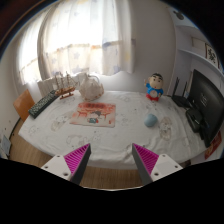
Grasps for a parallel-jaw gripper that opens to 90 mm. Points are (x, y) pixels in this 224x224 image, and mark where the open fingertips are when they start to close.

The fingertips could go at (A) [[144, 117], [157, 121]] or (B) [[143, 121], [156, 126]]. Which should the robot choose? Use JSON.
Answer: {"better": "A", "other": "slips"}

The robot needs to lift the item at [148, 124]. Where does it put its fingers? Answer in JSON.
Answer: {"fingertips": [[143, 118], [157, 124]]}

